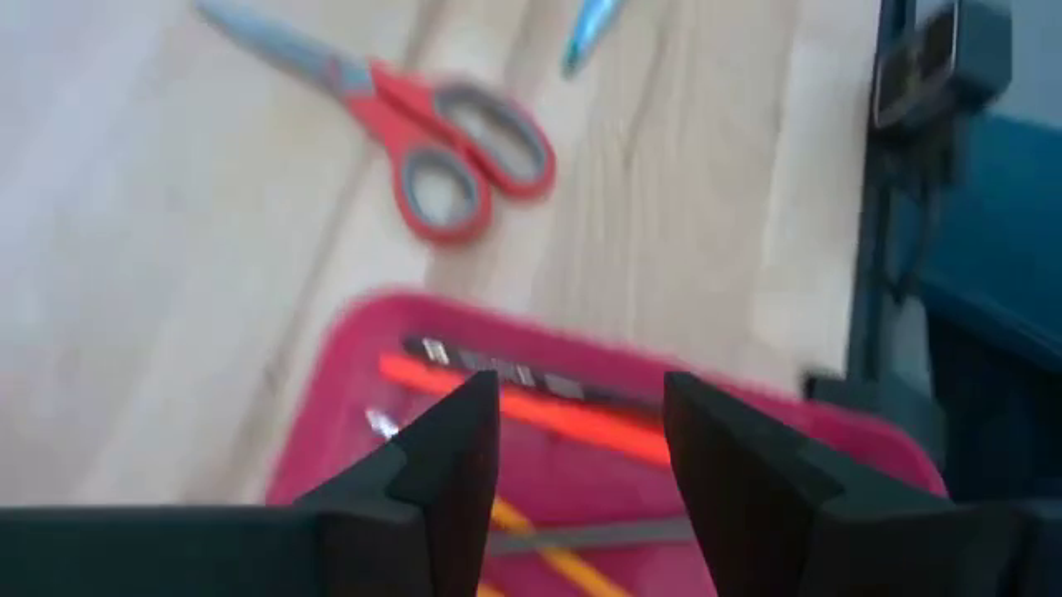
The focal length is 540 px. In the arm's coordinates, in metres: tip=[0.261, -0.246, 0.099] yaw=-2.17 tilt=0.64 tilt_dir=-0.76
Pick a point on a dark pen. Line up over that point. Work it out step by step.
Dark pen: pixel (515, 373)
Going straight down, the gripper lands at: (535, 424)
Error right in the picture ≈ -0.006 m
Error up in the picture ≈ 0.020 m
Picture right, in the arm's axes = (cos(yaw), sin(yaw)) = (cos(-2.17), sin(-2.17)) = (-0.564, -0.826)
Picture up, in the arm's axes = (-sin(yaw), cos(yaw)) = (0.826, -0.564)
Move = error right × picture right + error up × picture up = -0.006 × (-0.564, -0.826) + 0.020 × (0.826, -0.564) = (0.020, -0.006) m
Goal = tip + move = (0.261, -0.246) + (0.020, -0.006) = (0.281, -0.252) m
Length of the move = √(0.020² + (-0.006)²) = 0.021 m
Already lined up (within 0.02 m)? 0.021 ≥ 0.02, so no
